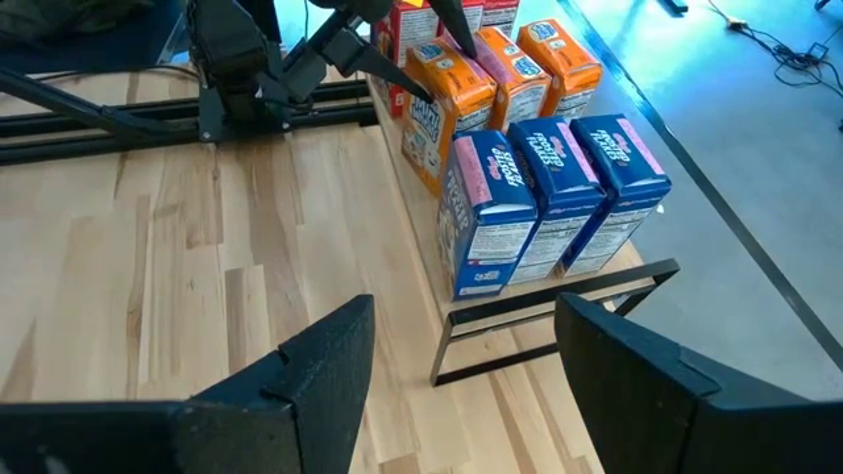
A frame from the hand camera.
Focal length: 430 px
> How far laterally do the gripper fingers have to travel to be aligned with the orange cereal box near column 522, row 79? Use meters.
0.058 meters to the right
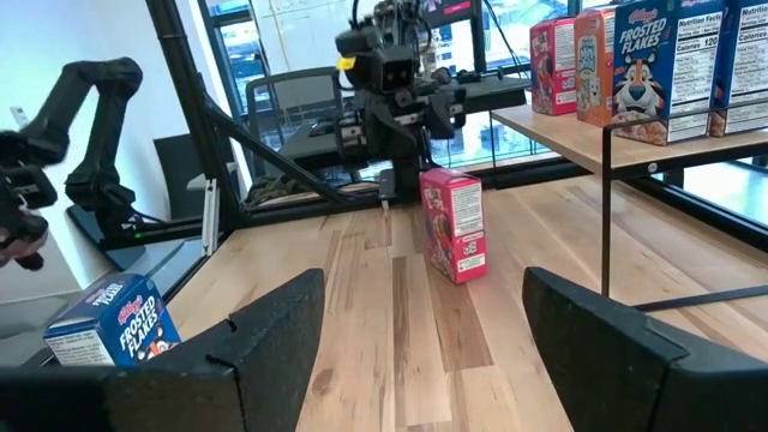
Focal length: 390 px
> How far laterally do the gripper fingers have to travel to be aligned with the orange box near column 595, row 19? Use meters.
0.208 meters to the right
